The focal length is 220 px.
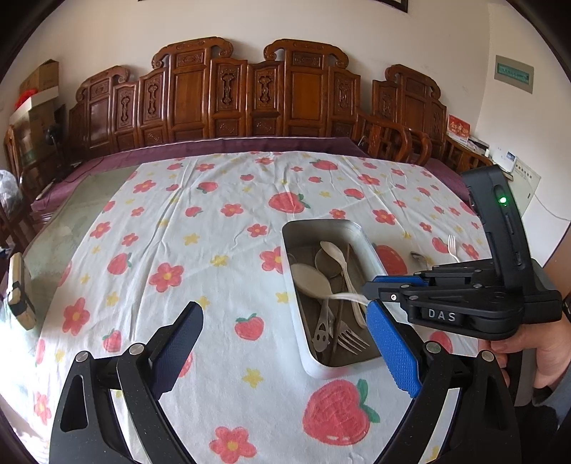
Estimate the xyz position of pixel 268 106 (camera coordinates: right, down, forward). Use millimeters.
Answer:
(-95, -792, 1101)

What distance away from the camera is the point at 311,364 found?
18.3 cm

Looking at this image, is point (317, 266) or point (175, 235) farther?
point (175, 235)

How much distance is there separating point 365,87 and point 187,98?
1.124 m

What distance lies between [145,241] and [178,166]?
12.87 inches

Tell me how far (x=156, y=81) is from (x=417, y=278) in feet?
5.082

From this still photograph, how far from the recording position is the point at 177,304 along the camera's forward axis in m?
0.258

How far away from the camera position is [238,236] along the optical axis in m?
0.364

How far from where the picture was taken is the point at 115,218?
1.244 feet

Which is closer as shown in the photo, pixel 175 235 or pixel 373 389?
pixel 373 389

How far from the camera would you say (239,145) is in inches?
40.29

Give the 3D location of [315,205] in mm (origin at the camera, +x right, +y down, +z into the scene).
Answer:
(63, -79, 450)

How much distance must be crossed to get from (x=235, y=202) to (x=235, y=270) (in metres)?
0.180

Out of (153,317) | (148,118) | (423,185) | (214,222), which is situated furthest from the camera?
(148,118)

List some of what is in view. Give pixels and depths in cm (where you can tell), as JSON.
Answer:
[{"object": "metal spoon", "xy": [417, 255], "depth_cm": 35.6}, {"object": "beige rice spoon", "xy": [309, 282], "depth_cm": 26.7}, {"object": "white plastic fork", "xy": [453, 247], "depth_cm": 38.5}, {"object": "metal fork", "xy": [352, 339], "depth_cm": 24.1}, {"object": "metal tray", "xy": [310, 364], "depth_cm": 18.5}, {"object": "small box", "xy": [19, 288]}]

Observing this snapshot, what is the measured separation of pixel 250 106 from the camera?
3.561 feet

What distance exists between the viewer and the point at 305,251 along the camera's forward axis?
34.4 cm

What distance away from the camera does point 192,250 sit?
33.1 centimetres
